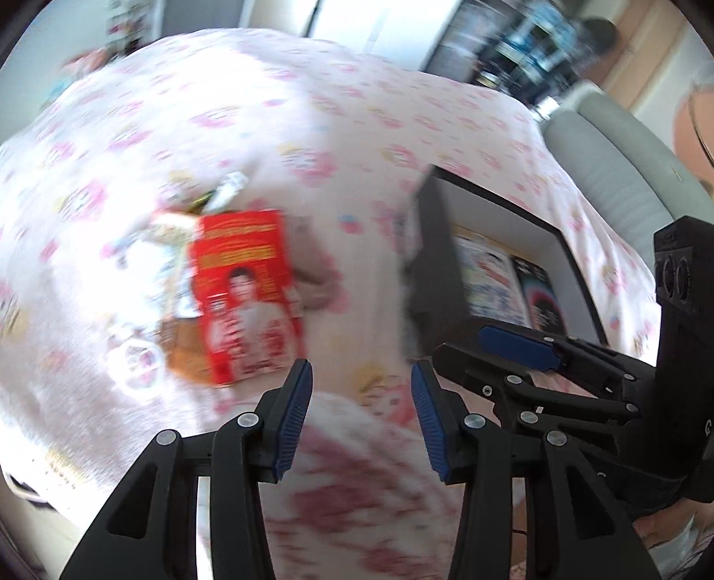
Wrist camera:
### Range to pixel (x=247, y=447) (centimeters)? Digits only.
6.7

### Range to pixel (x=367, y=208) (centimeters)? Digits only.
39.2

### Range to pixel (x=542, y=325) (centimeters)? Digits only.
34.9

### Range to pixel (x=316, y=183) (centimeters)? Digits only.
38.1

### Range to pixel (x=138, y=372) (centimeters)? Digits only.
19.1

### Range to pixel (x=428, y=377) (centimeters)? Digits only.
10.3

